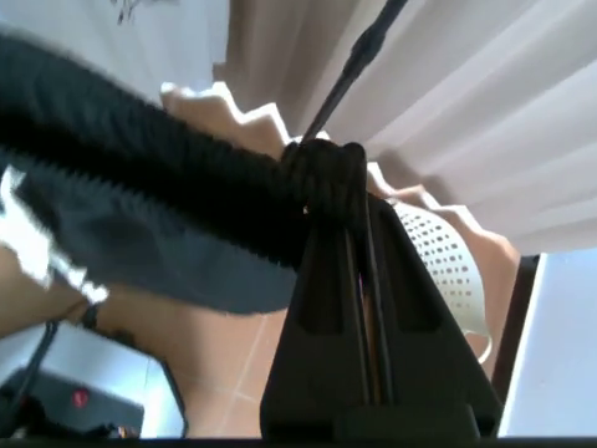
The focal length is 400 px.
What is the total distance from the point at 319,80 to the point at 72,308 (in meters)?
0.899

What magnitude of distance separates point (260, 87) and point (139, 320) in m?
0.746

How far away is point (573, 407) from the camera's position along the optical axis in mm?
1070

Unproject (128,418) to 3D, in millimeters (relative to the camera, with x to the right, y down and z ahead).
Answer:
(-363, 419, 891)

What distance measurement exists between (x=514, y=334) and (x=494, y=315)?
0.090 m

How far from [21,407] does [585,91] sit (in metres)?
1.268

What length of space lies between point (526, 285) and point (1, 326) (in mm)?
1632

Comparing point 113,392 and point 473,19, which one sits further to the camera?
point 113,392

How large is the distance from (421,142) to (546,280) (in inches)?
27.43

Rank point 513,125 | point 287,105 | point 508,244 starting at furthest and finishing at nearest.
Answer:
1. point 508,244
2. point 287,105
3. point 513,125

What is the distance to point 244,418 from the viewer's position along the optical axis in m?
1.178

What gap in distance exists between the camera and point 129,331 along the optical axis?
1157mm

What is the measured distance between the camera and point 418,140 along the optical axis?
1.140 metres

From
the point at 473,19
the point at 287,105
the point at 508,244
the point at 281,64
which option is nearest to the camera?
the point at 473,19

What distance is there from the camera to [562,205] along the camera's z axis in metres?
1.115

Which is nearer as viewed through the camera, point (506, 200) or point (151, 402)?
point (151, 402)

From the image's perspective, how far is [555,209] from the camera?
114.6 cm

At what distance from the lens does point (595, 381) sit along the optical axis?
1042 mm

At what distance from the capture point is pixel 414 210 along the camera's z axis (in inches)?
42.29

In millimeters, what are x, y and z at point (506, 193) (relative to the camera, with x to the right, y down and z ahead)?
(629, -92, 1187)

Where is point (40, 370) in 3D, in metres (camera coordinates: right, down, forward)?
(-0.533, 0.303, 0.869)

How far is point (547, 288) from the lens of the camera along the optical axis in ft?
4.356

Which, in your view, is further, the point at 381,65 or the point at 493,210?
the point at 493,210
